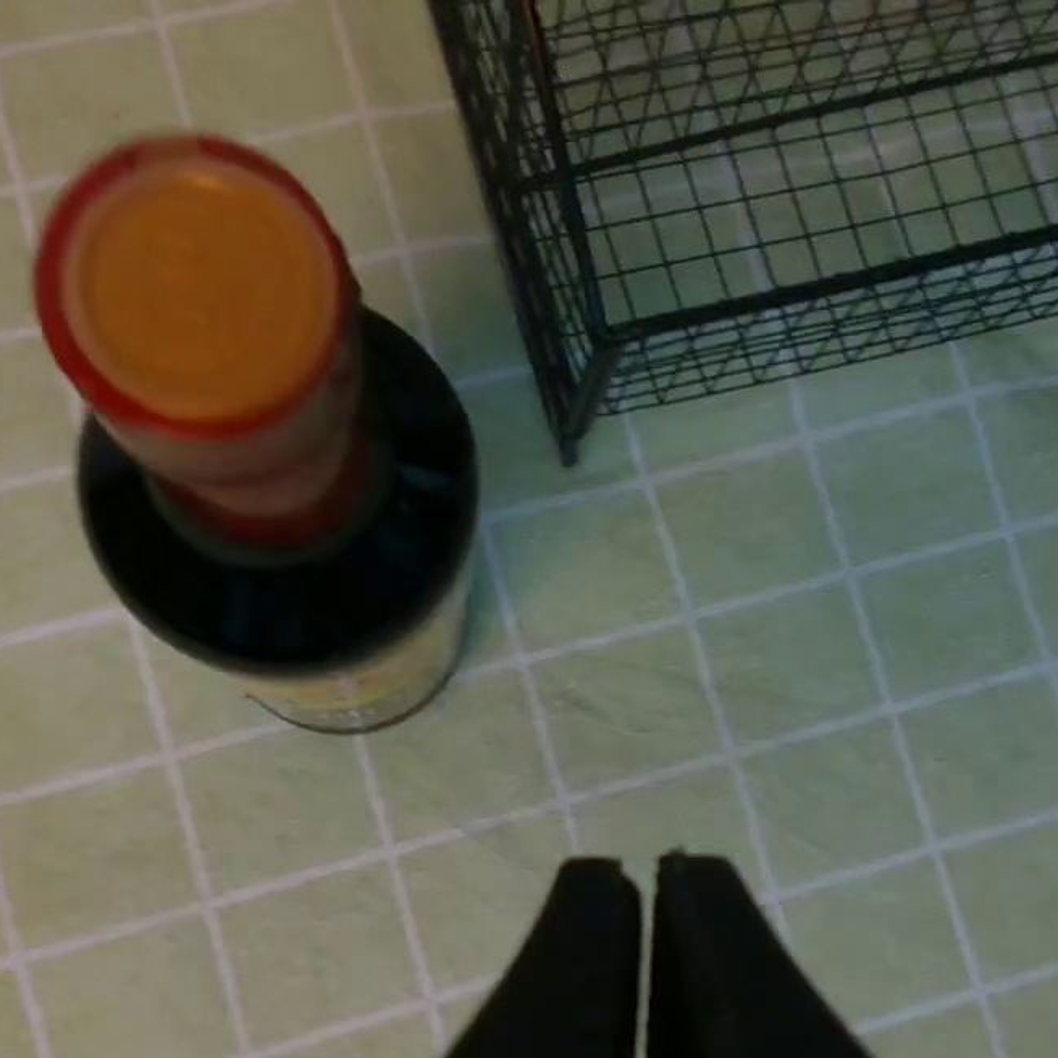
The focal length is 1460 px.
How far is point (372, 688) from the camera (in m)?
0.282
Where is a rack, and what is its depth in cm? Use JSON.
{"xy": [814, 183], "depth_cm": 42.3}
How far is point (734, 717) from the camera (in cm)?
39.8
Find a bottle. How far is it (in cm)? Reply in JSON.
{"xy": [277, 441], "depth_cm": 15.0}
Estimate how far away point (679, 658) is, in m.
0.399
